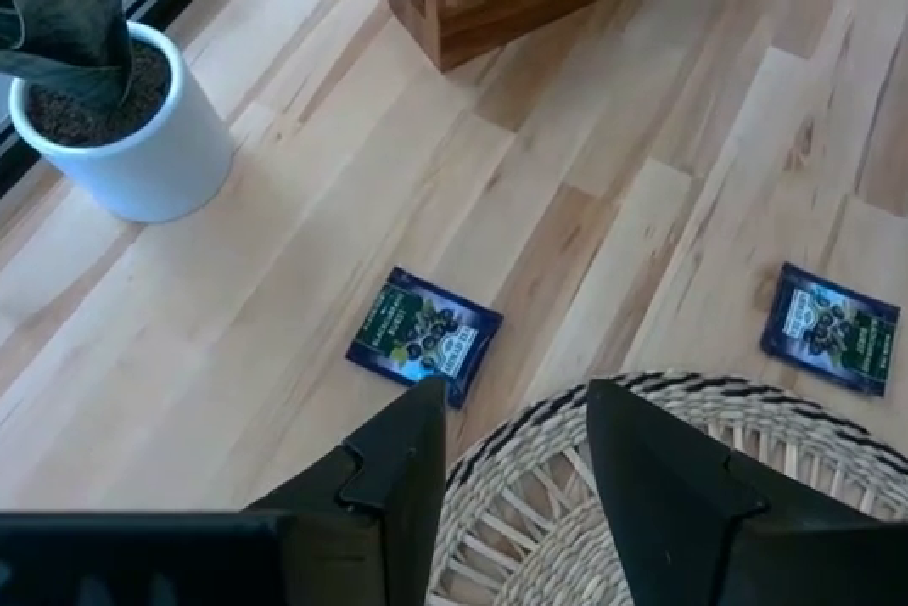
What is the fingertip distance to the dark green tea sachet near (x=426, y=331) (centimeters)?
23.1 cm
